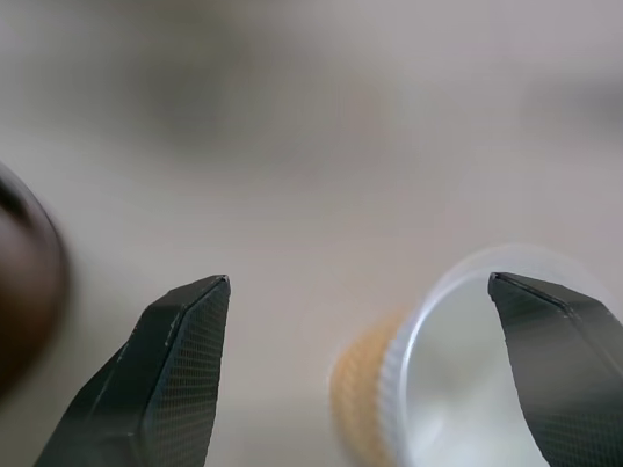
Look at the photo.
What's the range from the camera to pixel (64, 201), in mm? ~174 mm
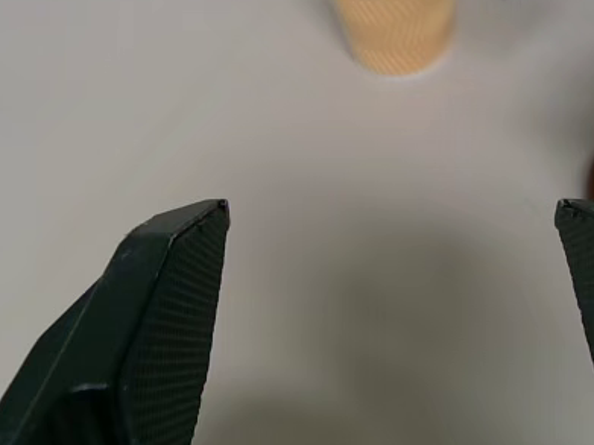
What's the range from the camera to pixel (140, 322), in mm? ~67 mm
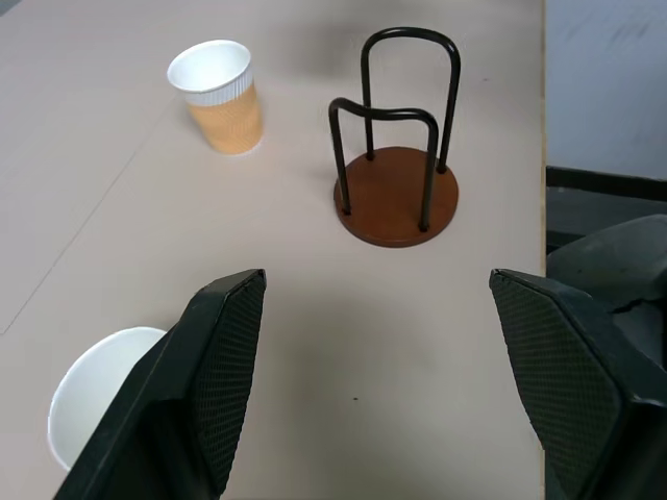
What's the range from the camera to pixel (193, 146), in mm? ~404 mm
